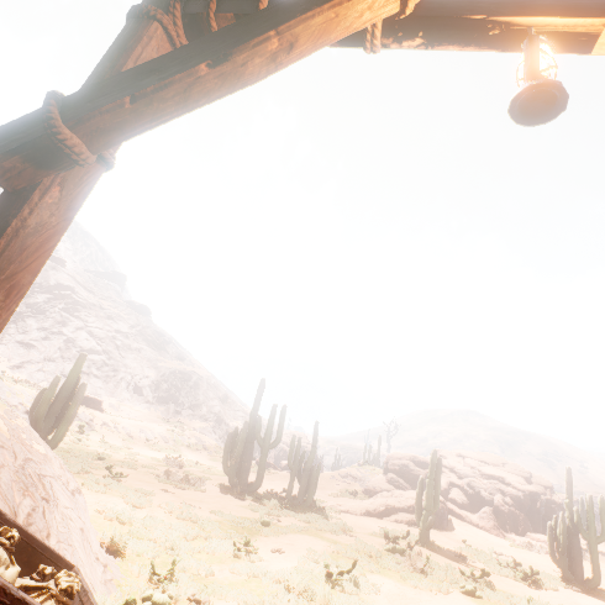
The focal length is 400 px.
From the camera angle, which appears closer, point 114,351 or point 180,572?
point 180,572

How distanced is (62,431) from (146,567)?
10.8 m

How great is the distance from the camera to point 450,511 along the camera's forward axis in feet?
82.2

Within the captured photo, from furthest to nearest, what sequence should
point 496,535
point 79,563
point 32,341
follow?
point 32,341
point 496,535
point 79,563

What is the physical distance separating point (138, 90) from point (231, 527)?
40.6 ft

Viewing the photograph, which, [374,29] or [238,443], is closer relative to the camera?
[374,29]

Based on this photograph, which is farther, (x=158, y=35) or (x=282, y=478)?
(x=282, y=478)

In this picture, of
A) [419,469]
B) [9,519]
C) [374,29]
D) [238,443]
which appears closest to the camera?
[374,29]

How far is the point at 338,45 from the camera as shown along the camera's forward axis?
2.15 meters

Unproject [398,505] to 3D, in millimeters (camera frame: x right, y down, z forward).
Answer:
(5227, 10919, 21865)

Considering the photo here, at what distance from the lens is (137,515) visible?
418 inches

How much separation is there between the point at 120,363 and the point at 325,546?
43091 mm

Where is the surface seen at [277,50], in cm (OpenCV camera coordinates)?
(-11, -117, 176)

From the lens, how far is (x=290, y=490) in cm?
1890

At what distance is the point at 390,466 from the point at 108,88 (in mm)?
31098

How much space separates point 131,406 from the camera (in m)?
44.1

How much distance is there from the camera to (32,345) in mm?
42713

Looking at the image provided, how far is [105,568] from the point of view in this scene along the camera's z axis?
644 centimetres

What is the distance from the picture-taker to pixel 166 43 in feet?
7.33

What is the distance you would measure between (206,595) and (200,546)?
309cm

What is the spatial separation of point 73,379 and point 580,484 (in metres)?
77.4

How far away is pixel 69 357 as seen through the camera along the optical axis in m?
44.2

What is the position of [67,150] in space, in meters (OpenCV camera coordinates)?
(-0.99, -0.65, 1.68)
